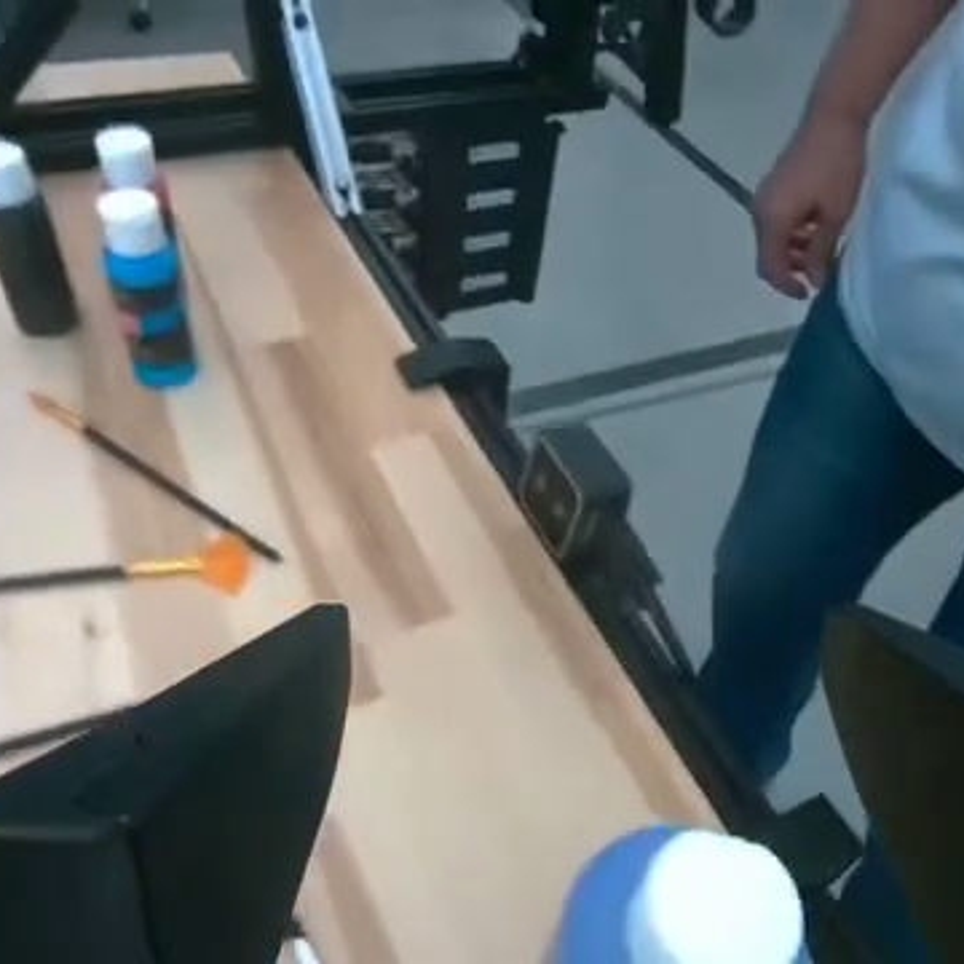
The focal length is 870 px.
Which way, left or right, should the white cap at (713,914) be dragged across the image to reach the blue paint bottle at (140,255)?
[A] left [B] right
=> A
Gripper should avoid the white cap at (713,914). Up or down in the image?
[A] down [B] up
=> B
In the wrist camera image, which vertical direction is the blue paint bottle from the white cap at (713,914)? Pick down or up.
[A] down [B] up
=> B
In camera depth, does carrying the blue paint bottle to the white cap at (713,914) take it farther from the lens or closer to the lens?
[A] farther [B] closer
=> B
